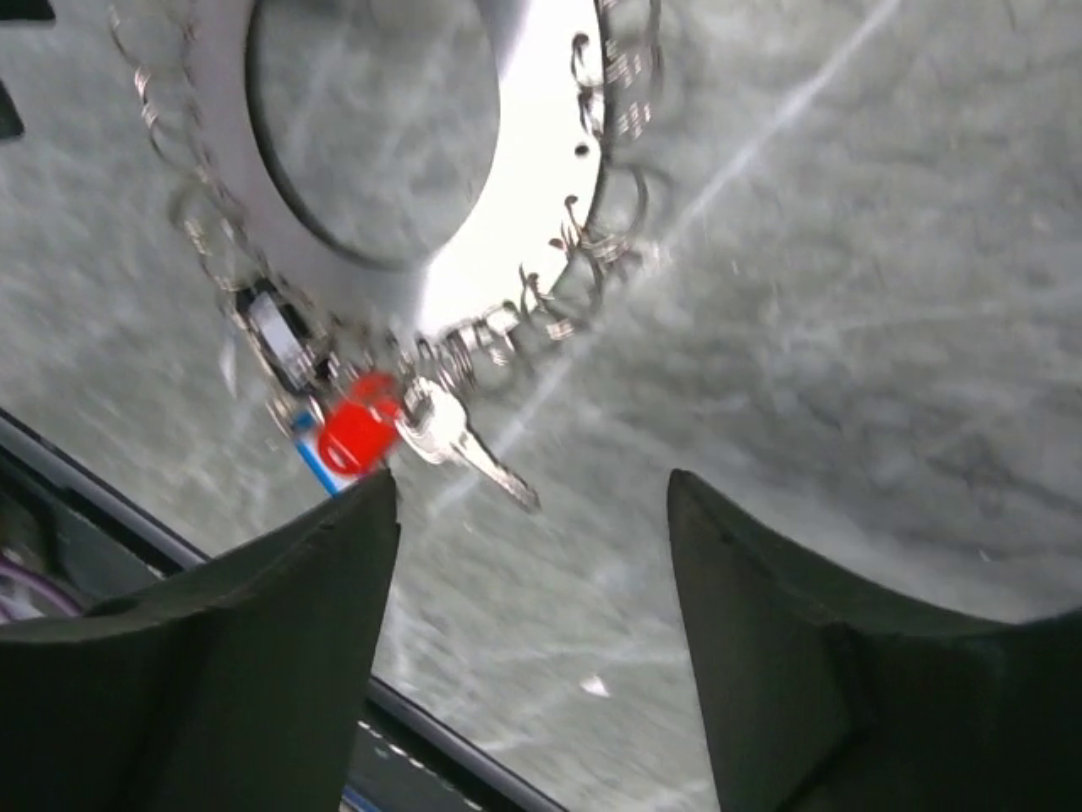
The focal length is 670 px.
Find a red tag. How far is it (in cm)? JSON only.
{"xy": [359, 435], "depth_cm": 22.3}
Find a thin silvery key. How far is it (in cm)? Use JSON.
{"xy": [433, 427], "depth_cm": 21.3}
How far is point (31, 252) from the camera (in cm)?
28.8
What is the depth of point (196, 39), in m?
0.199
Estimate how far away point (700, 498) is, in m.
0.123
